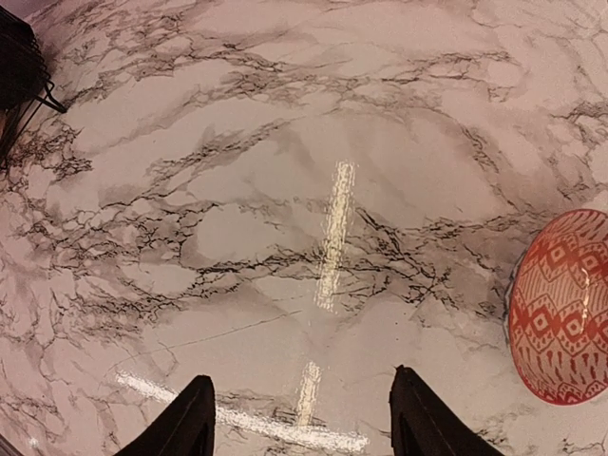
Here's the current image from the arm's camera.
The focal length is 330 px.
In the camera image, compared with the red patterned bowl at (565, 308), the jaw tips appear lower.
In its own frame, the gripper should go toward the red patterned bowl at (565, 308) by 4.4 inches to the right and 0.4 inches up.
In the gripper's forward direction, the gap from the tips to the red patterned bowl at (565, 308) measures 0.6 inches.
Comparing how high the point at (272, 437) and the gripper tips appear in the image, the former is lower.
